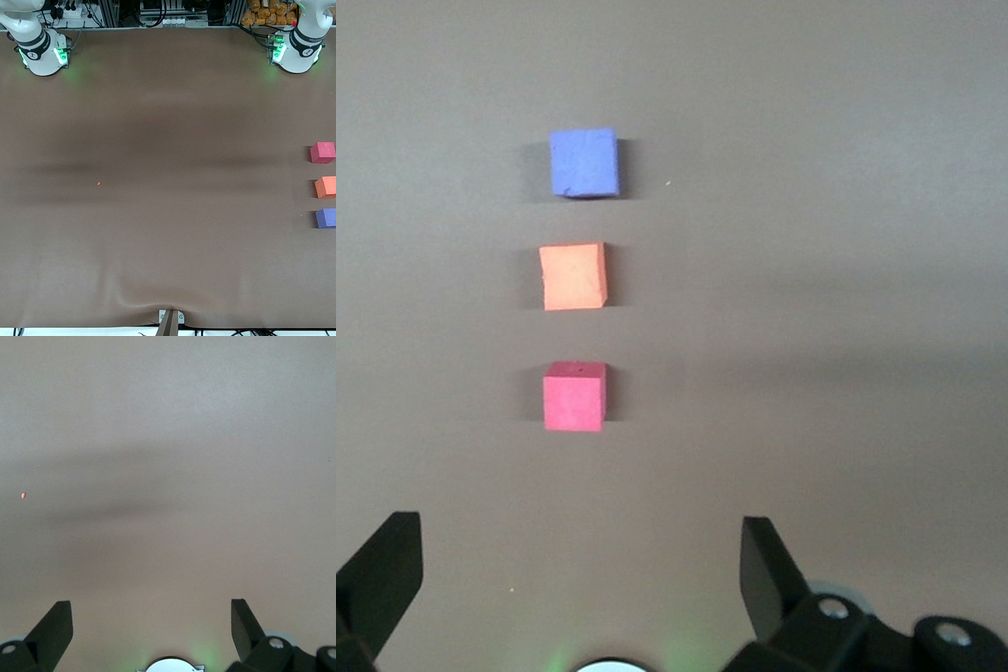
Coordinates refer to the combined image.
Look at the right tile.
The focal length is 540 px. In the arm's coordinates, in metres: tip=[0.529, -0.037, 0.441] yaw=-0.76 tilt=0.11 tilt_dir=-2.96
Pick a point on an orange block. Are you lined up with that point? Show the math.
Orange block: pixel (572, 276)
Where the gripper would land: (634, 325)
Gap right in the image ≈ -0.057 m
Gap up in the image ≈ 0.058 m
Image right, in the arm's axes = (cos(yaw), sin(yaw)) = (cos(-0.76), sin(-0.76)) = (0.725, -0.689)
Image up, in the arm's axes = (-sin(yaw), cos(yaw)) = (0.689, 0.725)
Move = gap right × image right + gap up × image up = -0.057 × (0.725, -0.689) + 0.058 × (0.689, 0.725) = (-0.001, 0.081) m
Target = tip + move = (0.529, -0.037) + (-0.001, 0.081) = (0.528, 0.044) m
Distance to move = √((-0.001)² + 0.081²) = 0.081 m
Lined up (within 0.02 m)? 0.081 ≥ 0.02, so no
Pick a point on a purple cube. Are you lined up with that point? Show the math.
Purple cube: pixel (585, 161)
Where the gripper would land: (634, 325)
Gap right in the image ≈ -0.040 m
Gap up in the image ≈ 0.167 m
Image right, in the arm's axes = (cos(yaw), sin(yaw)) = (cos(-0.76), sin(-0.76)) = (0.725, -0.689)
Image up, in the arm's axes = (-sin(yaw), cos(yaw)) = (0.689, 0.725)
Move = gap right × image right + gap up × image up = -0.040 × (0.725, -0.689) + 0.167 × (0.689, 0.725) = (0.086, 0.149) m
Target = tip + move = (0.529, -0.037) + (0.086, 0.149) = (0.615, 0.112) m
Distance to move = √(0.086² + 0.149²) = 0.172 m
Lined up (within 0.02 m)? 0.172 ≥ 0.02, so no
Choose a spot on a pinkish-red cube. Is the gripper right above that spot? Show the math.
Pinkish-red cube: pixel (572, 395)
Where the gripper would land: (634, 325)
Gap right in the image ≈ -0.063 m
Gap up in the image ≈ -0.066 m
Image right, in the arm's axes = (cos(yaw), sin(yaw)) = (cos(-0.76), sin(-0.76)) = (0.725, -0.689)
Image up, in the arm's axes = (-sin(yaw), cos(yaw)) = (0.689, 0.725)
Move = gap right × image right + gap up × image up = -0.063 × (0.725, -0.689) + (-0.066) × (0.689, 0.725) = (-0.091, -0.004) m
Target = tip + move = (0.529, -0.037) + (-0.091, -0.004) = (0.438, -0.041) m
Distance to move = √((-0.091)² + (-0.004)²) = 0.091 m
Lined up (within 0.02 m)? 0.091 ≥ 0.02, so no
